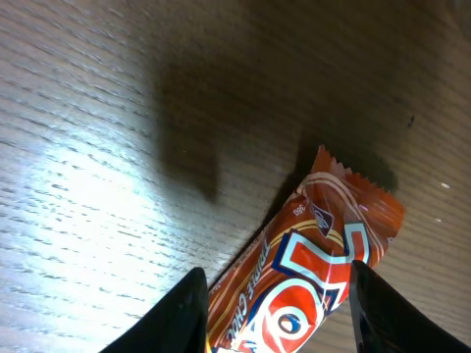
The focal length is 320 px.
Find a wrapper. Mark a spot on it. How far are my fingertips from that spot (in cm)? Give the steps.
Where the fingertips would meet: pixel (270, 292), depth: about 9.5 cm
Wrapper: pixel (281, 288), depth: about 11.0 cm
Forward = object depth - fingertip depth = 11.0 - 9.5 = 1.5 cm
Right of the fingertips: about 0.4 cm
Down from the fingertips: about 0.5 cm
Straight-line distance = sqrt(forward^2 + right^2 + down^2) = sqrt(1.5^2 + 0.4^2 + 0.5^2) = 1.6 cm
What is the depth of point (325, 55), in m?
0.11
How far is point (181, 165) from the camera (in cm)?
11.1
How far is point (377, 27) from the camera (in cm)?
11.0
